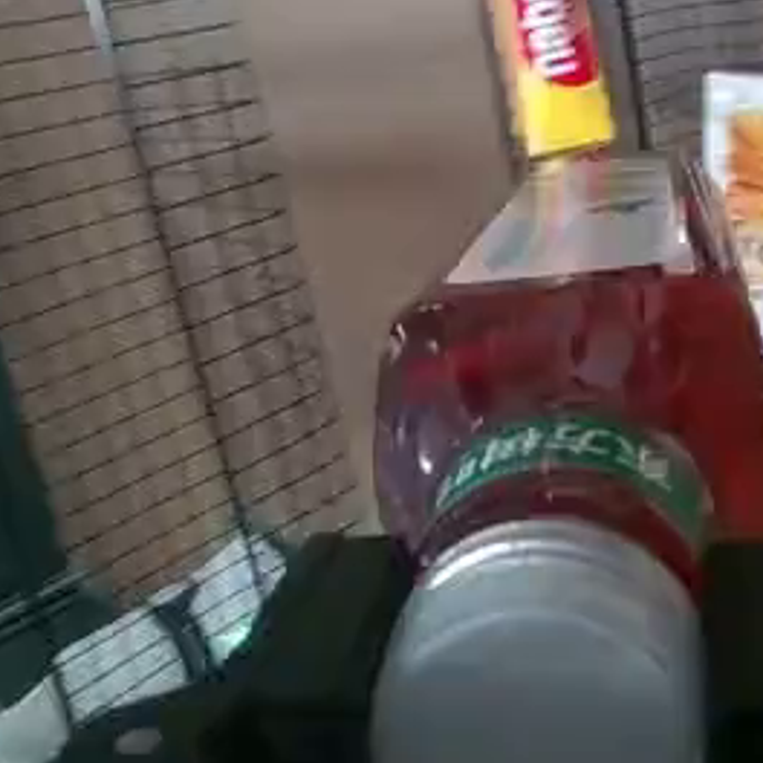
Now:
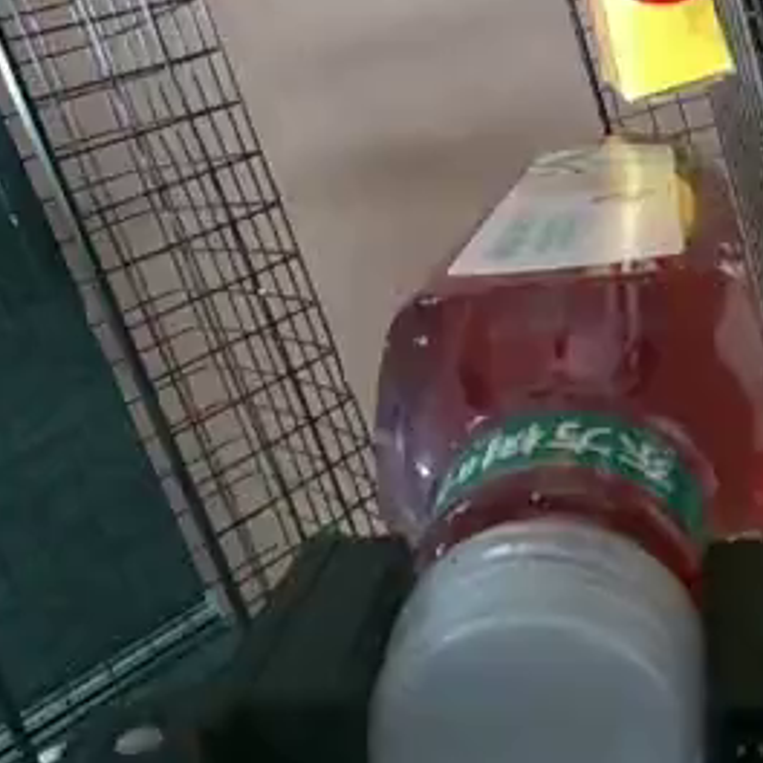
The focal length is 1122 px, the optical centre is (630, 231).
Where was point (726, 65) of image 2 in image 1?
[610, 134]
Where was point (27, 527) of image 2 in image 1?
out of view
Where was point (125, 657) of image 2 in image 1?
out of view
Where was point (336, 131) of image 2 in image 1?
[253, 134]
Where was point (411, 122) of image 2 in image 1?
[327, 134]
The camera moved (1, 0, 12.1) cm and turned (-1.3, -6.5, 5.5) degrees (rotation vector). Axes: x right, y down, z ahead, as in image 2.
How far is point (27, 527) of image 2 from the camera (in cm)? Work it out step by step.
Same point in image 1: out of view, so can't triangulate
Estimated depth ≈ 165.8 cm
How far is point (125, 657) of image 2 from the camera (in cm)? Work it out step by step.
Same point in image 1: out of view, so can't triangulate
Estimated depth ≈ 175.6 cm
